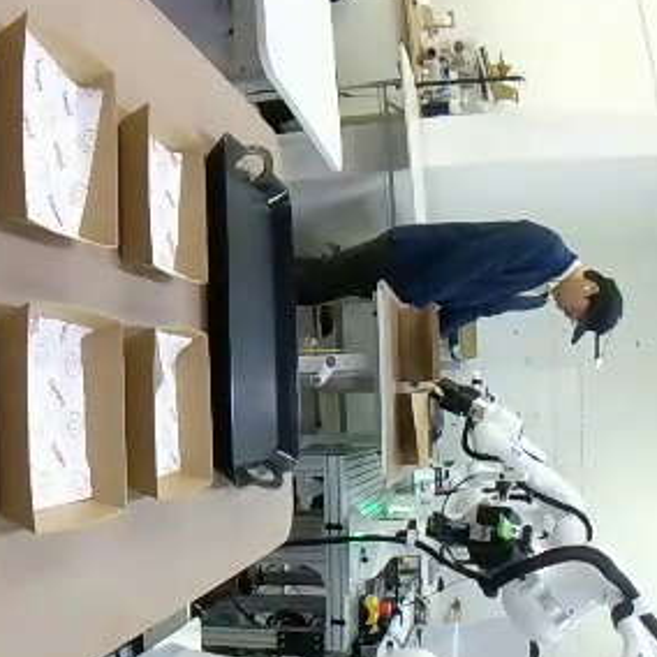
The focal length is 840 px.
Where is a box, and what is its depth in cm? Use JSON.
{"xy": [26, 394], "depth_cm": 50.9}
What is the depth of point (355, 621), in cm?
254.6
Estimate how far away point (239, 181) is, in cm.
94.9
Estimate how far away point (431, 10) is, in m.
4.079
